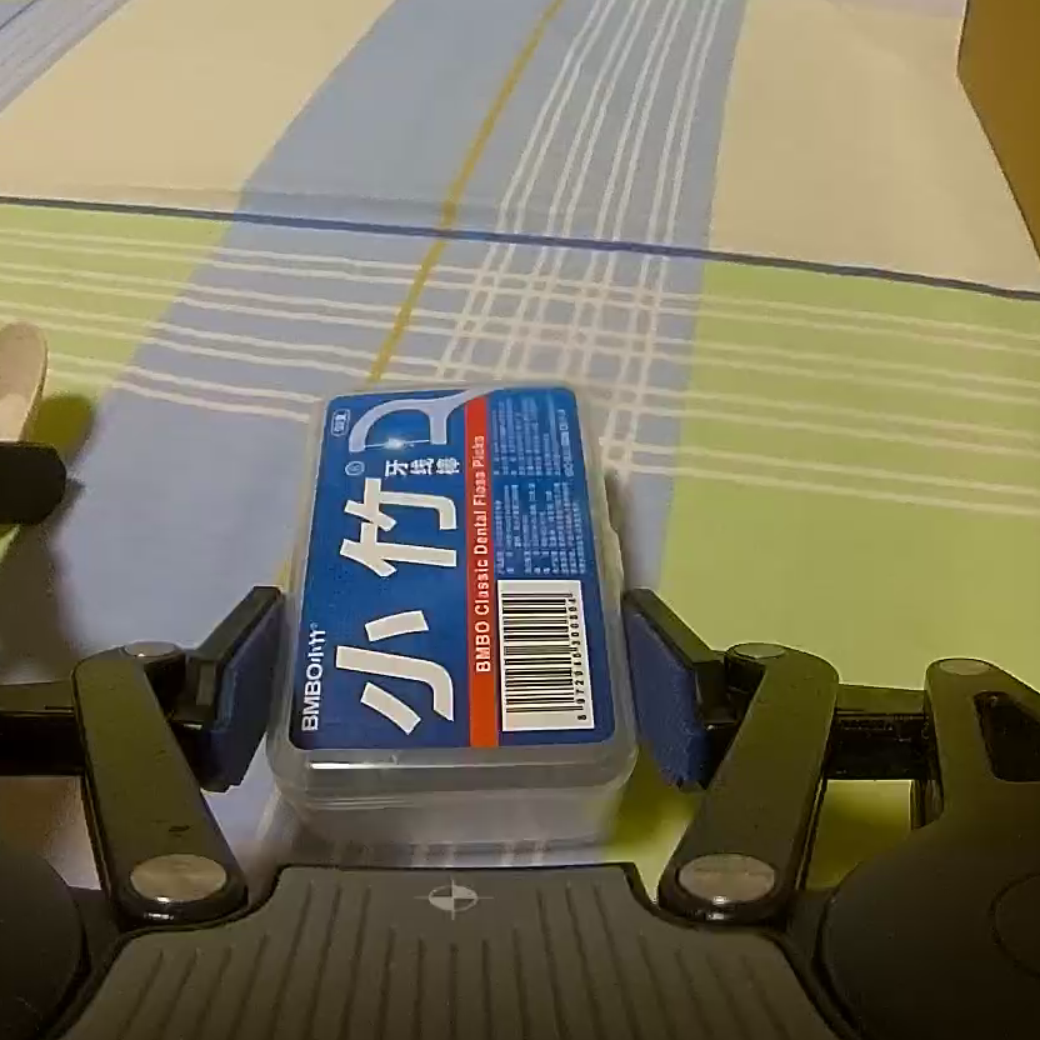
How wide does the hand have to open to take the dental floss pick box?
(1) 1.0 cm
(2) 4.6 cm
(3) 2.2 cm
2
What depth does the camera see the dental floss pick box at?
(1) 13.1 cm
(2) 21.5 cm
1
